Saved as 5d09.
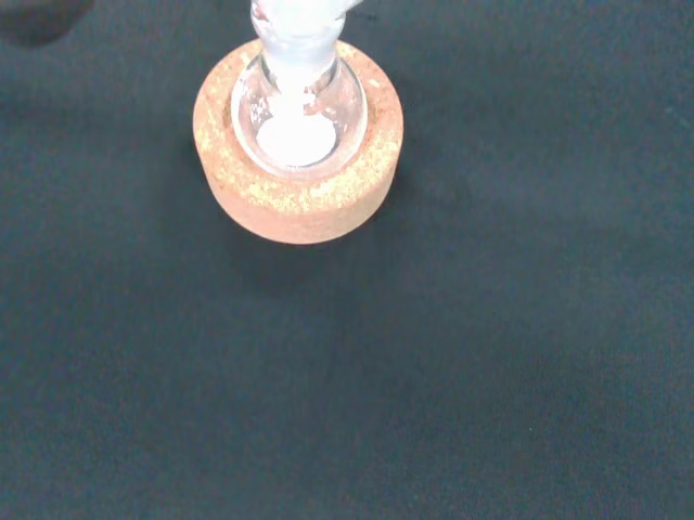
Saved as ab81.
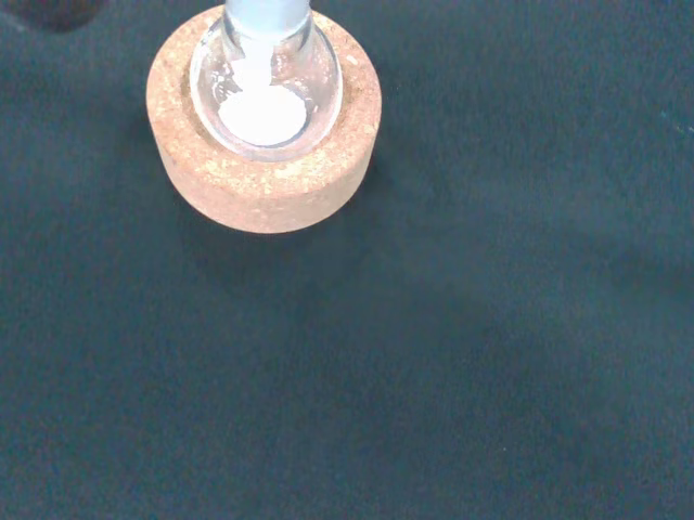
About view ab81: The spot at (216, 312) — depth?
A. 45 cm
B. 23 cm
B
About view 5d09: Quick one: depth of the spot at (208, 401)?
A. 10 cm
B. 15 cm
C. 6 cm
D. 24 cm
D
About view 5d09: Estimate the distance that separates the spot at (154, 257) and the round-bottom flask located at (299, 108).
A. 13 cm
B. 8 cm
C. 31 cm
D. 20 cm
B
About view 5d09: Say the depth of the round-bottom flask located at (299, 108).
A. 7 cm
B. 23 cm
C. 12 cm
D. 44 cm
B
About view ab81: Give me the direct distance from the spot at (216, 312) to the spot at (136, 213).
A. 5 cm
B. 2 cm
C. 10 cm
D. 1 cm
A
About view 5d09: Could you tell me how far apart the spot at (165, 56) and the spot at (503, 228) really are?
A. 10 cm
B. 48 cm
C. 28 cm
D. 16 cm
D
